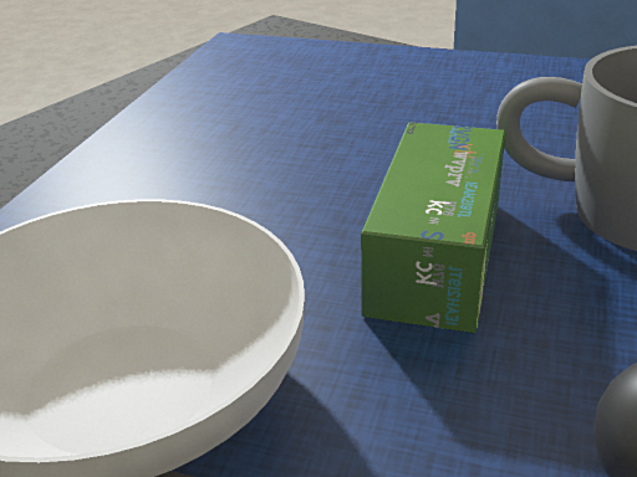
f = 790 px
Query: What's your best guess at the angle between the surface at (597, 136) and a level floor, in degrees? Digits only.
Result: 88
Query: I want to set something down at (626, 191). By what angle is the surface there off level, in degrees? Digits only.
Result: 85
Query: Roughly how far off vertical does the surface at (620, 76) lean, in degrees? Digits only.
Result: 1
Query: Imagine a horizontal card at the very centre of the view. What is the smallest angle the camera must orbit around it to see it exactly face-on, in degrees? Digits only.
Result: 57
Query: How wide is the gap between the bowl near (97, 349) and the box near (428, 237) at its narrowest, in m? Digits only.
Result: 0.026
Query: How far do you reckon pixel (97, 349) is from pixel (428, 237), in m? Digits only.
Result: 0.122
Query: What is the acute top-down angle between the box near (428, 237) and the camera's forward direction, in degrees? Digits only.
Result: 17
